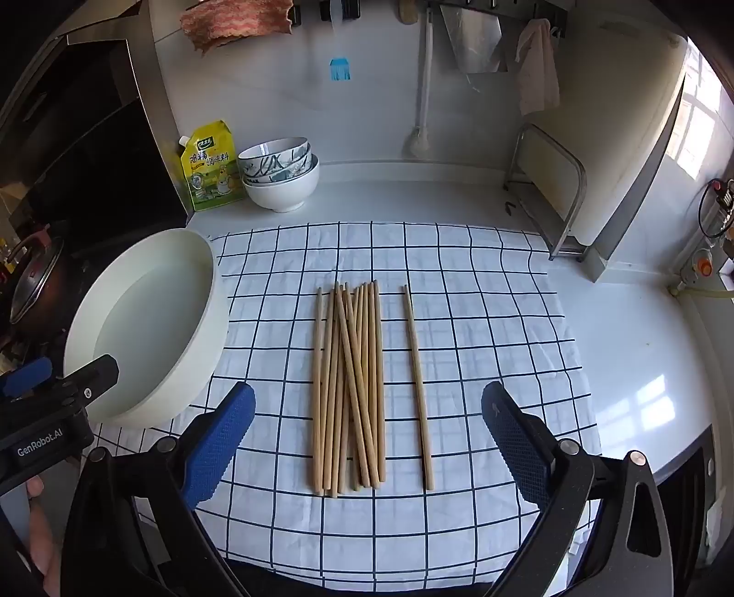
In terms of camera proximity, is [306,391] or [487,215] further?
[487,215]

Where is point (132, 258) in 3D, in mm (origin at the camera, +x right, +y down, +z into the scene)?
(-374, -87, 324)

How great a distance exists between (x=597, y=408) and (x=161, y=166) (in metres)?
0.772

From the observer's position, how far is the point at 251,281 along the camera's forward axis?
14.37 inches

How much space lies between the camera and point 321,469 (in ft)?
0.747

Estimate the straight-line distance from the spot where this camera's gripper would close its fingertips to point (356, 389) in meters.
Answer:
0.146

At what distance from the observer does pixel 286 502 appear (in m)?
0.212

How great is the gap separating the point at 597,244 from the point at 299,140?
527 millimetres

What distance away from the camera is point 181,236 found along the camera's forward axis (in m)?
0.329

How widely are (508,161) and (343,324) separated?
0.469m

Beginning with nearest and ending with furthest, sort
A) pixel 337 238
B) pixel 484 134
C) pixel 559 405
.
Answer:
pixel 559 405 → pixel 337 238 → pixel 484 134

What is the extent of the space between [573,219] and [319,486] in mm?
455

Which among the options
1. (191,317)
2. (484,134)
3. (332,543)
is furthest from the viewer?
(484,134)

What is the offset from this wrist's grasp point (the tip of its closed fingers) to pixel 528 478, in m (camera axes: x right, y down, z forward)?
(0.048, 0.014, -0.064)

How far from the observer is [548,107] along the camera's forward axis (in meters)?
0.275

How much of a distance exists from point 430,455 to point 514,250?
295 millimetres

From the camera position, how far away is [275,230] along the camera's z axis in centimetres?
39.9

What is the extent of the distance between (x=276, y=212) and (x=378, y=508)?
1.534 feet

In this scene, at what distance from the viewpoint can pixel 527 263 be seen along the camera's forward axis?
36.5 cm

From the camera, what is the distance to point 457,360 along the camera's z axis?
294mm

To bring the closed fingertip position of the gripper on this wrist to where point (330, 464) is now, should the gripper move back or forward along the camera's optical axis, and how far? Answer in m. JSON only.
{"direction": "forward", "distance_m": 0.103}

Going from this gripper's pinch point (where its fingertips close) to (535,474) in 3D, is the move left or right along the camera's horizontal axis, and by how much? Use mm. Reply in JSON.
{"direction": "right", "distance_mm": 48}

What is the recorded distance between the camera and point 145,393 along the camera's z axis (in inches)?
9.66

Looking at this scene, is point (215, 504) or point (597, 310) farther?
point (597, 310)

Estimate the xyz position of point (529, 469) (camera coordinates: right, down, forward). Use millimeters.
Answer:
(49, 47, 66)

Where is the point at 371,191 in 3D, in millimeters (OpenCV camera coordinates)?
(6, -225, 487)

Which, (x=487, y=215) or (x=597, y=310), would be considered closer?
(x=597, y=310)
